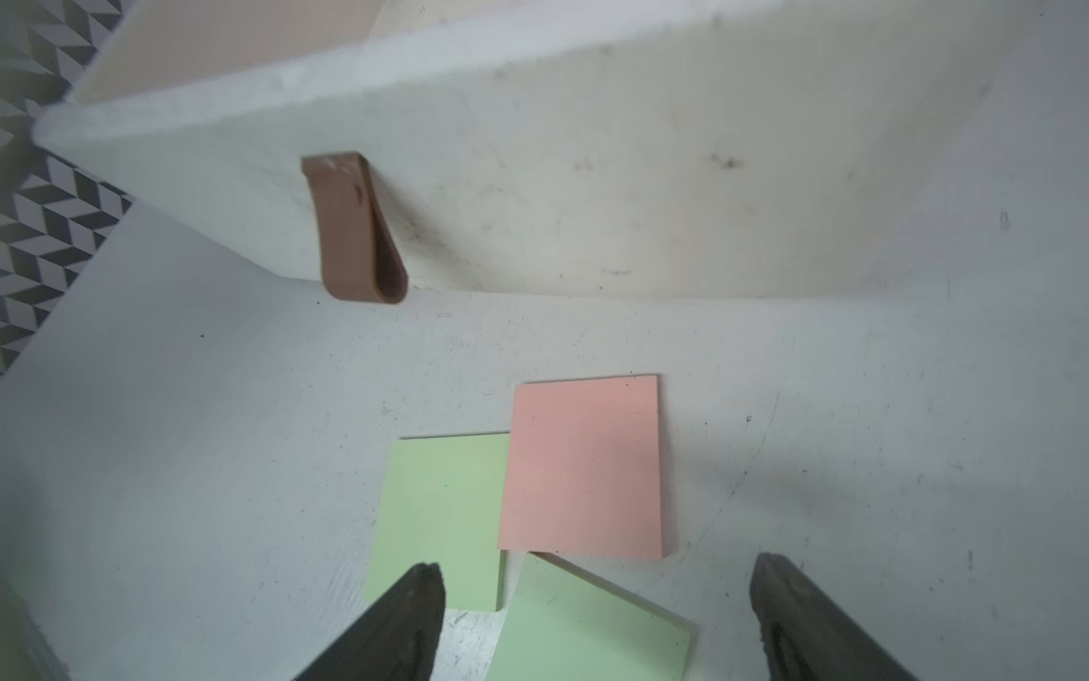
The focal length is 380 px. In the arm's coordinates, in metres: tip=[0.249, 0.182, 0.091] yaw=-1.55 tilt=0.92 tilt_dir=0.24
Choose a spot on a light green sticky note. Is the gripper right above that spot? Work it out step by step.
Light green sticky note: at (440, 504)
Where the gripper would land: (626, 560)
Gap right in the picture ≈ -0.095 m
Gap up in the picture ≈ 0.022 m
Picture right, in the arm's axes = (cos(yaw), sin(yaw)) = (cos(-1.55), sin(-1.55)) = (0.021, -1.000)
Picture up, in the arm's axes = (-sin(yaw), cos(yaw)) = (1.000, 0.021)
Move = gap right × picture right + gap up × picture up = -0.095 × (0.021, -1.000) + 0.022 × (1.000, 0.021) = (0.020, 0.095) m
Goal = tip + move = (0.249, 0.182) + (0.020, 0.095) = (0.269, 0.277) m
Length of the move = √(0.020² + 0.095²) = 0.097 m
Lined up (within 0.02 m)? 0.097 ≥ 0.02, so no
